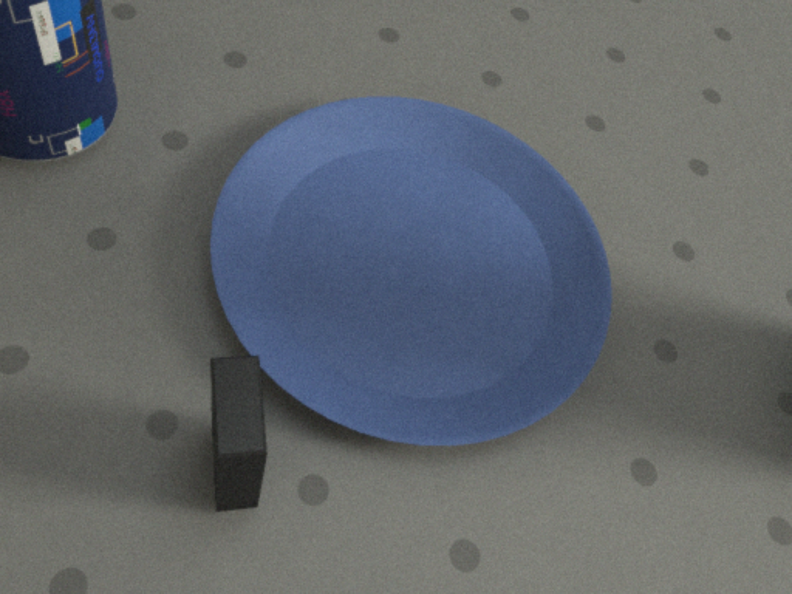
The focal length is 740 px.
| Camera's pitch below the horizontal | 58 deg |
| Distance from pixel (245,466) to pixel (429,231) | 124 millimeters |
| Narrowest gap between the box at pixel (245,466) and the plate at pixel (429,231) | 11 millimeters |
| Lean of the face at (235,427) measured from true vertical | 90 deg |
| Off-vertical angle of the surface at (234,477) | 0 deg |
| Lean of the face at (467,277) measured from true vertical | 90 deg |
